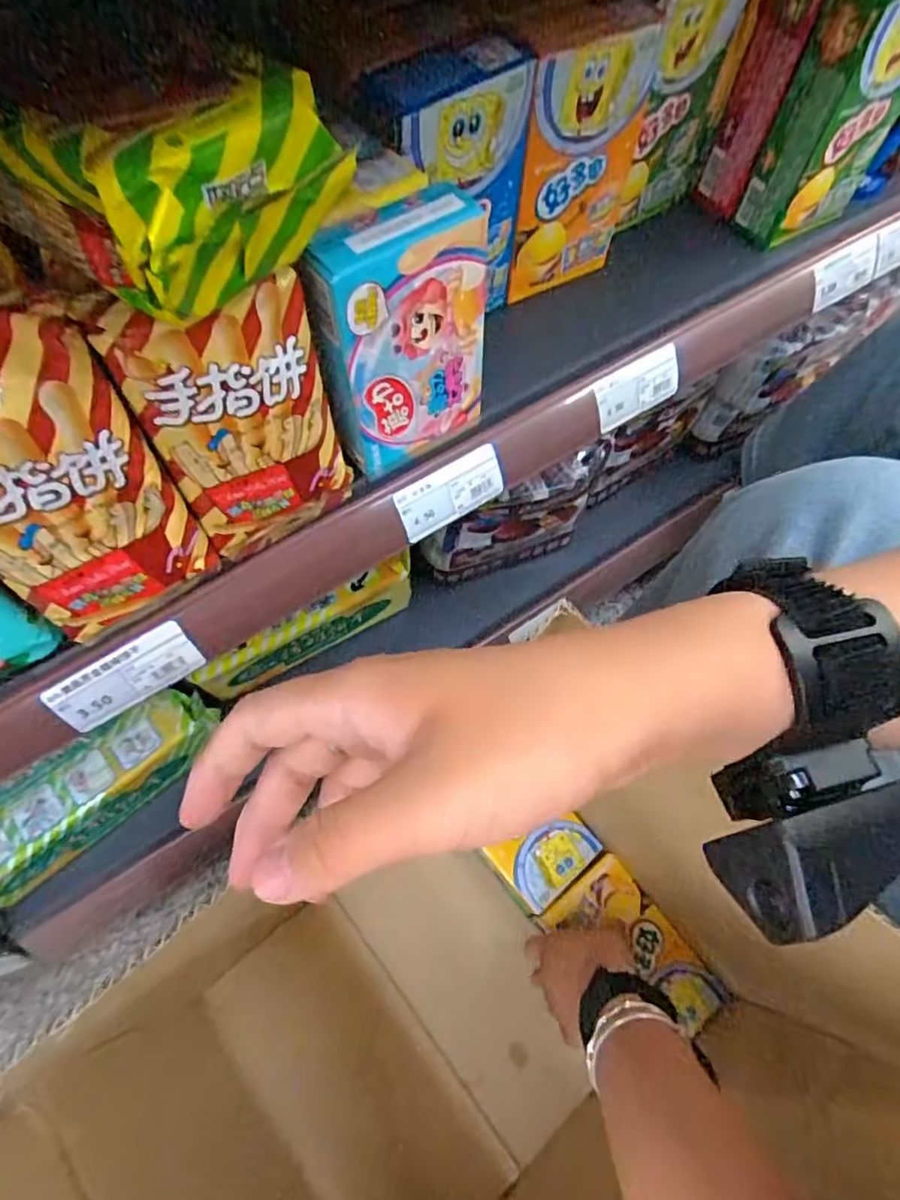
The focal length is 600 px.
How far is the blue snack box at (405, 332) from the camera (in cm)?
32.4
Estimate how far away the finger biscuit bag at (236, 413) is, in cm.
29.0
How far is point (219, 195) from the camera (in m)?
0.189
